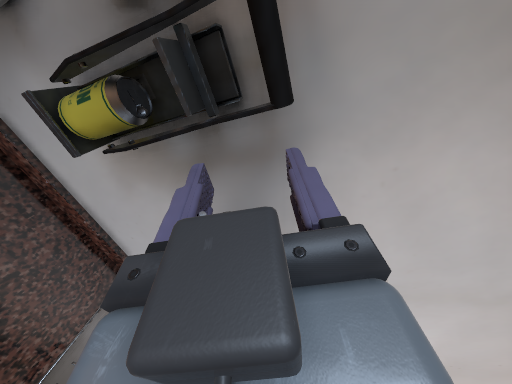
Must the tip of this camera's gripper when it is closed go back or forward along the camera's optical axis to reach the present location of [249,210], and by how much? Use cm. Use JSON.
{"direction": "back", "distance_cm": 10.1}

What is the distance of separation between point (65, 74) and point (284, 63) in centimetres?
29.0

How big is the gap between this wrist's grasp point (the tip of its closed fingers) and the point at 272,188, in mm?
205

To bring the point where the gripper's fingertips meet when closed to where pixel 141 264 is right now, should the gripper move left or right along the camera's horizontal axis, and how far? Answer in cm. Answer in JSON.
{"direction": "left", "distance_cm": 3.7}

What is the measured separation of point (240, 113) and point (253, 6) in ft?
0.306

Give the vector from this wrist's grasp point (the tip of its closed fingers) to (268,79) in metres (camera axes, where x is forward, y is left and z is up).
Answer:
(0.044, -0.020, 0.099)

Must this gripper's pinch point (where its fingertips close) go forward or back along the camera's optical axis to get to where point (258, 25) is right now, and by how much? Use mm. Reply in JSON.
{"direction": "forward", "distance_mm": 20}

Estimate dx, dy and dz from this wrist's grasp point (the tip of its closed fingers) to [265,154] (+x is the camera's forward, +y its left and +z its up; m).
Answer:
(0.167, -0.023, 0.045)

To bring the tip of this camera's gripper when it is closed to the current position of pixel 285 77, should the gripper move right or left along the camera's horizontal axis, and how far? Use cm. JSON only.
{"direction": "right", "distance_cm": 3.7}

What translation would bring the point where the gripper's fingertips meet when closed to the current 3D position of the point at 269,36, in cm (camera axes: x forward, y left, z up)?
(2.2, -1.9, 12.6)

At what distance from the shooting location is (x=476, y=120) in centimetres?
24.2

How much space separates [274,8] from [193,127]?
0.490 feet

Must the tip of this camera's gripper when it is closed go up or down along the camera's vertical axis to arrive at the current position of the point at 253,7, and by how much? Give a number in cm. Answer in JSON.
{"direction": "up", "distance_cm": 14.6}

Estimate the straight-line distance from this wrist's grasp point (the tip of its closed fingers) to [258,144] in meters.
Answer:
0.171

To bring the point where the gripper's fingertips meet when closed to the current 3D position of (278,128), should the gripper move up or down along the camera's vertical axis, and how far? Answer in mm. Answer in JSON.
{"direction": "up", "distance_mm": 80}

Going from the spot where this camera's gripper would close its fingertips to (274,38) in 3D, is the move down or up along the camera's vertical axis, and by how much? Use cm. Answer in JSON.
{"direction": "up", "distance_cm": 12.5}

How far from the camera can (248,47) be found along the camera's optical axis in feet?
0.810

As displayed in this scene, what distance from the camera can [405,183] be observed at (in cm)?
30.4

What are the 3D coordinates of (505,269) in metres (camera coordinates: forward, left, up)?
(0.356, -0.459, -0.142)

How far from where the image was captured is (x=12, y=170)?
0.430m
